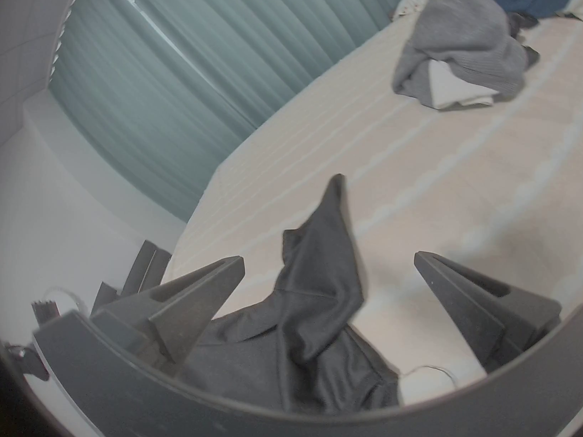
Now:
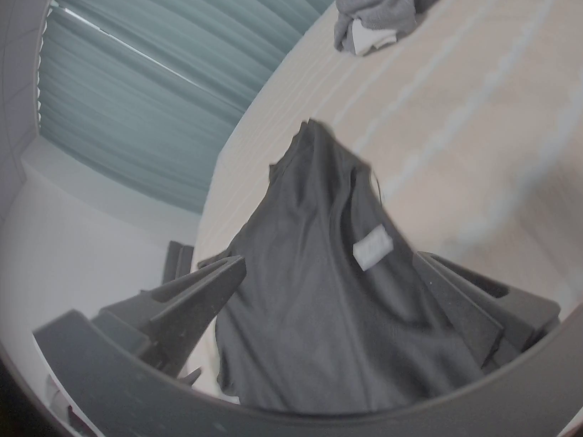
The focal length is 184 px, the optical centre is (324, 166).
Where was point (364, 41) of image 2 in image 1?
[451, 93]
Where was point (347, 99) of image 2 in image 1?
[421, 170]
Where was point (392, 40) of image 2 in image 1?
[488, 102]
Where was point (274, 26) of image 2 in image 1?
[307, 47]
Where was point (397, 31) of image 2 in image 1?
[497, 92]
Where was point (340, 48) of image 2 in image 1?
[398, 90]
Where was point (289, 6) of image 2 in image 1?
[326, 31]
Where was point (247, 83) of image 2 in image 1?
[265, 99]
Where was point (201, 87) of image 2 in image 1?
[217, 91]
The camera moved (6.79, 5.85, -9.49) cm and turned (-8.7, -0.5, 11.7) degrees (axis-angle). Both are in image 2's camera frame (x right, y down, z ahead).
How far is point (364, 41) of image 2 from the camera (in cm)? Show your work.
Same point in image 1: (451, 93)
Lens distortion: too large to triangulate
Depth ≈ 27.1 cm
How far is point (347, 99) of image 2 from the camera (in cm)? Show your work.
Same point in image 1: (421, 170)
Lens distortion: too large to triangulate
Depth ≈ 27.9 cm
